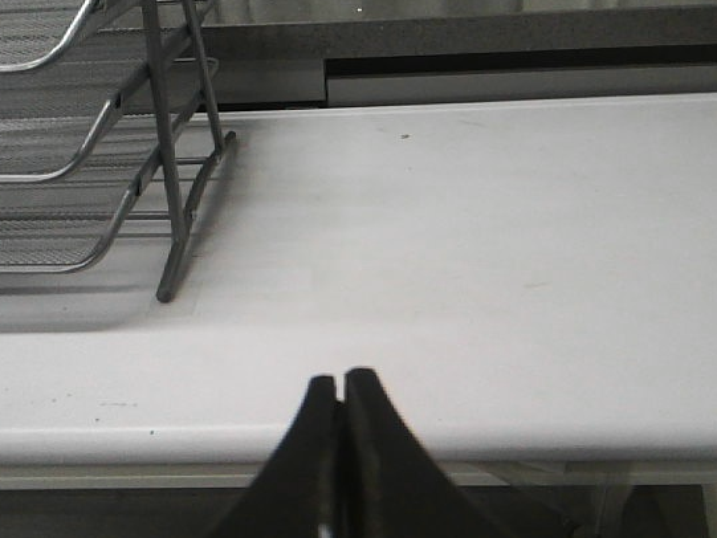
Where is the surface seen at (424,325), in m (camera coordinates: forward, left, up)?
(0.409, -0.041, -0.035)

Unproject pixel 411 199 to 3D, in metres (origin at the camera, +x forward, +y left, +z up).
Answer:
(0.547, -0.044, 0.058)

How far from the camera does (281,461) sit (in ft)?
0.275

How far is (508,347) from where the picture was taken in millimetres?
389

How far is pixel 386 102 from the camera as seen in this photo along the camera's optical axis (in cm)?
73.2

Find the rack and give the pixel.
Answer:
(76, 141)

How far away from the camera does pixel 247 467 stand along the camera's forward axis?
0.348 meters

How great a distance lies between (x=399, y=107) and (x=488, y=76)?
0.334ft

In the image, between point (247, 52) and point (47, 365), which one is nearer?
point (47, 365)

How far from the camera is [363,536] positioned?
2.97 inches

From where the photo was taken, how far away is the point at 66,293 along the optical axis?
1.468 feet

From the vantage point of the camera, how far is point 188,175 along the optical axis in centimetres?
56.9

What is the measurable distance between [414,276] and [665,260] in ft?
0.570

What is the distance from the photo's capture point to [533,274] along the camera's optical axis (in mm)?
450

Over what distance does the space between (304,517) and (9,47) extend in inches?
15.55

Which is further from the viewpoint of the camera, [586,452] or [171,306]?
[171,306]

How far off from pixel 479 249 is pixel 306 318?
0.471ft

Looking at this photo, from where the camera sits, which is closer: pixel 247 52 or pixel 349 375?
pixel 349 375
